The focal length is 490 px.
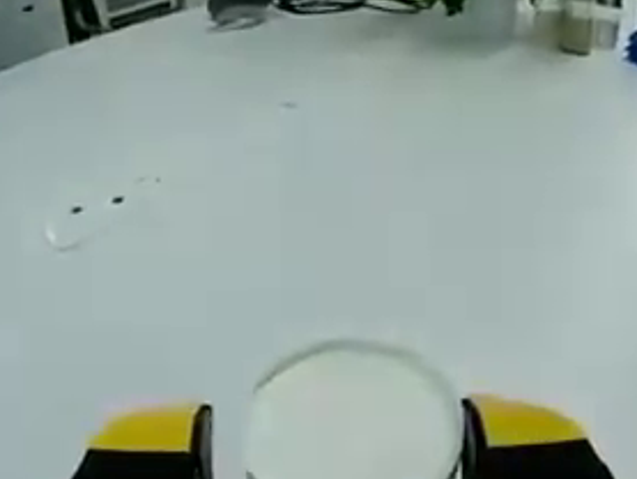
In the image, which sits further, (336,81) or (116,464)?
(336,81)

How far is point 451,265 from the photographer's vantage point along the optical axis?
0.275 meters

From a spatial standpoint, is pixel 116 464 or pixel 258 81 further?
pixel 258 81

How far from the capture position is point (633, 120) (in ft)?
1.369

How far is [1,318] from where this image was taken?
0.250 metres

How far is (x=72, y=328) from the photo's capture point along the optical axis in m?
0.247

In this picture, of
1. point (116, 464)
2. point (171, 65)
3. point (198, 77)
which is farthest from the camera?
point (171, 65)

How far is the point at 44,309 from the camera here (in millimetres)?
257

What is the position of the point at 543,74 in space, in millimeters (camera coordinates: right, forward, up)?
(277, 525, 195)

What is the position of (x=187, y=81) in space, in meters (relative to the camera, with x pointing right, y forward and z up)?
(-0.161, 0.555, 0.188)

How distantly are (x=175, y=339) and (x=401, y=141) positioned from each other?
0.831ft

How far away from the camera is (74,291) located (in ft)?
0.888

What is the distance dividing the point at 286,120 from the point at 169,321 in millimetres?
254

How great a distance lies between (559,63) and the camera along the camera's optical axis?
56.1 cm

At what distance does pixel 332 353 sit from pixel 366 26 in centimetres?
71.3

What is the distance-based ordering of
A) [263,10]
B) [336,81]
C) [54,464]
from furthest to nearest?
[263,10] → [336,81] → [54,464]

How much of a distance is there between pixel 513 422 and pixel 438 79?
491 mm

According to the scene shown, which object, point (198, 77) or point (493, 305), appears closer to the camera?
point (493, 305)

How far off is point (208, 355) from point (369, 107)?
12.25 inches

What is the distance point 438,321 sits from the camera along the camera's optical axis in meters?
0.243

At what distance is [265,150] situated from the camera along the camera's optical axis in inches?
15.70

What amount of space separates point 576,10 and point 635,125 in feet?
0.893

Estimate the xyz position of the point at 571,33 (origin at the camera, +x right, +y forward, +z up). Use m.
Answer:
(0.367, 0.588, 0.288)
